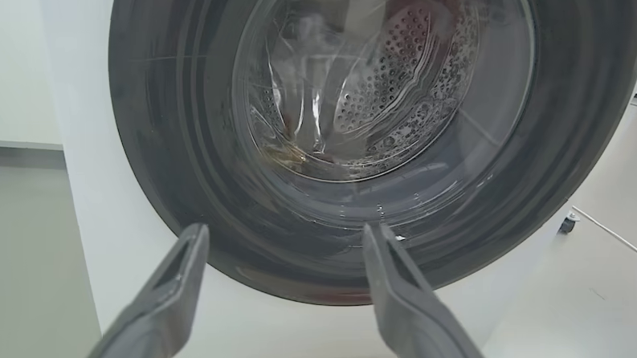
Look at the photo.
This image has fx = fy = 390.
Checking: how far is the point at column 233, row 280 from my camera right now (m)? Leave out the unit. 0.464
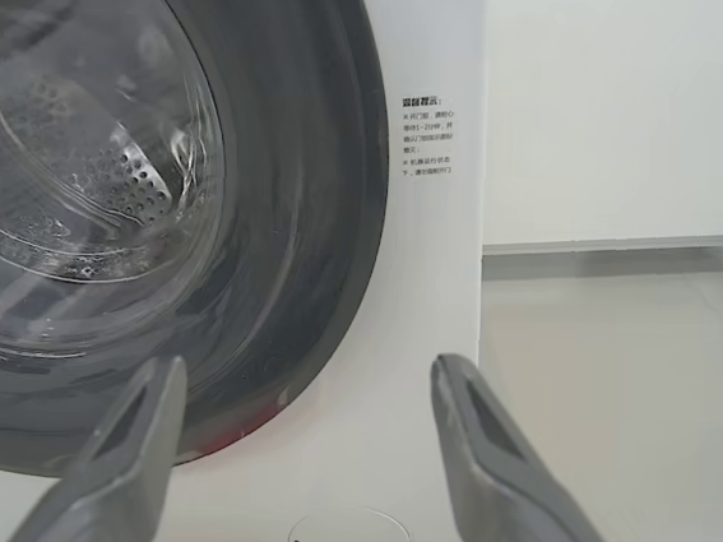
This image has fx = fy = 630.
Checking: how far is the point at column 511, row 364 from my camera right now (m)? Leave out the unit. 0.983
